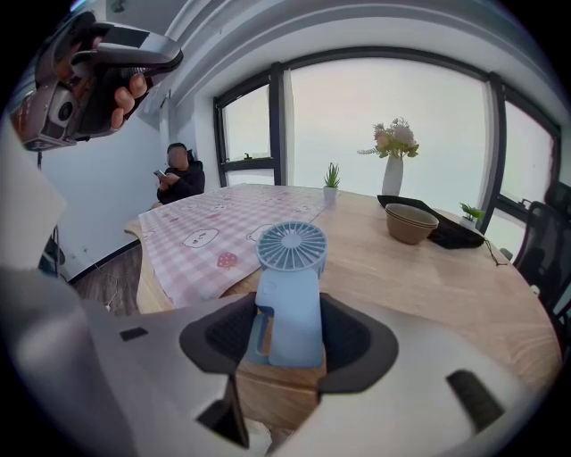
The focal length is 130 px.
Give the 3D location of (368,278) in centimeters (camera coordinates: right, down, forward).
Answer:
(11.0, 6.8, 16.5)

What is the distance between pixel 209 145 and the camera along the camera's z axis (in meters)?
1.360

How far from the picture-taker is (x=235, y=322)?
0.066 m

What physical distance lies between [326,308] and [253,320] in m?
0.053

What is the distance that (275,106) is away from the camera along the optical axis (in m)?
0.892

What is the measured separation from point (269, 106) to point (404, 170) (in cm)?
116.6

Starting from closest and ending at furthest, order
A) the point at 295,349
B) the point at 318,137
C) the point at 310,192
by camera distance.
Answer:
the point at 295,349 → the point at 310,192 → the point at 318,137

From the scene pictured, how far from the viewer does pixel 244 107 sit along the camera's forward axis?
1.108m

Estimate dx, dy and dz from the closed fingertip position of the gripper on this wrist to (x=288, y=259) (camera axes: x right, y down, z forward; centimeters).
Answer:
(0.7, -2.8, 0.2)

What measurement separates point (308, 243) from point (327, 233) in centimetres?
17.8

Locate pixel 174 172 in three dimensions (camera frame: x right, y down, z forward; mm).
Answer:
(-1132, -554, 1046)

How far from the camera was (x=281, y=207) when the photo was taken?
441mm

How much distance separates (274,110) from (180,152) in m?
0.972

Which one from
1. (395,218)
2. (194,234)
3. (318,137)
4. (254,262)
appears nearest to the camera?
(254,262)

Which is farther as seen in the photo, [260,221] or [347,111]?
[347,111]

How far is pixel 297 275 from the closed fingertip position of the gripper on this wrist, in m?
0.023

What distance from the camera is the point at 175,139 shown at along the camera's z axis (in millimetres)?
1492

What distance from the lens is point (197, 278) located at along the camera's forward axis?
169 millimetres

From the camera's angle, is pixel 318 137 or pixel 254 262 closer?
pixel 254 262

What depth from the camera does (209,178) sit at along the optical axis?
1.491 meters

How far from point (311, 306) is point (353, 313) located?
1.18 inches

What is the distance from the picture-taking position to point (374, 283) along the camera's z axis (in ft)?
0.512

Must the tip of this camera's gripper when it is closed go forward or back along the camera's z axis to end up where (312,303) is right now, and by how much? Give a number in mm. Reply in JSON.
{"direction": "back", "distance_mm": 23}

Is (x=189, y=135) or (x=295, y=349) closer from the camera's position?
(x=295, y=349)

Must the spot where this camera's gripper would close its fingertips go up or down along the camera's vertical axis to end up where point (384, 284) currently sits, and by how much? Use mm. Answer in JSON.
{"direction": "down", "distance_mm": 22}

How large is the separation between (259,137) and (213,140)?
2.279ft

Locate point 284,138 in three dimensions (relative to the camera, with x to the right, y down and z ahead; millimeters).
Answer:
(-39, -768, 1030)
